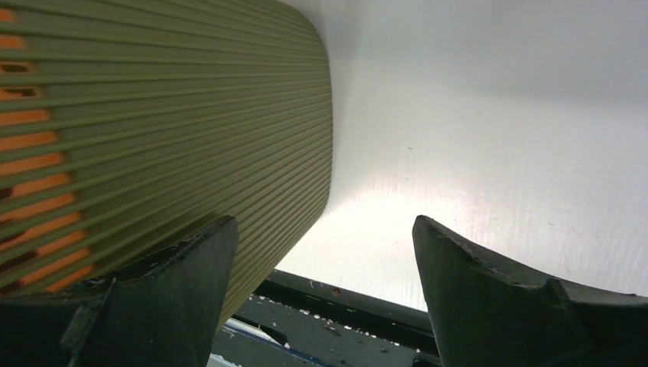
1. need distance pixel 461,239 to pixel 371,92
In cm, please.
It comes to 15.9 centimeters.
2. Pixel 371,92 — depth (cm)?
24.5 centimeters or so.
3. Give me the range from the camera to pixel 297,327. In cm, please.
Estimated at 35.3 centimeters.
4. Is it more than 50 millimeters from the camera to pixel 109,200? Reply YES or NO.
YES.
